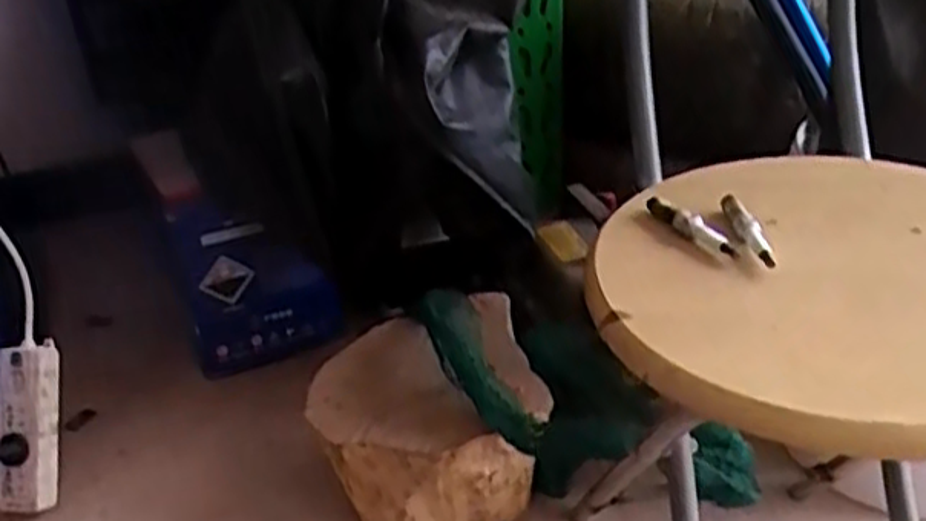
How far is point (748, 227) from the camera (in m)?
0.556
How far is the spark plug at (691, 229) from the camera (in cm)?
57.3
